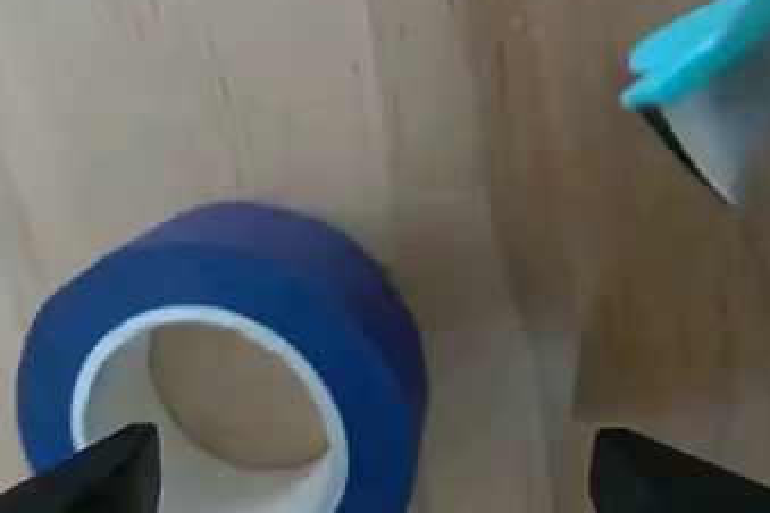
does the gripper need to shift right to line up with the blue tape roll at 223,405 no
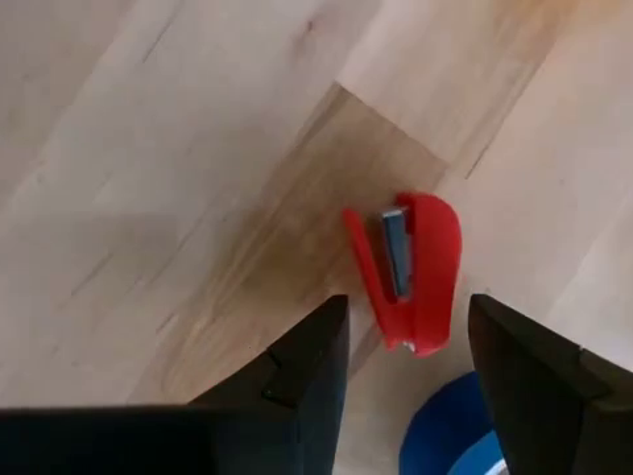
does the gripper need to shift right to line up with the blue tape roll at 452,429 yes
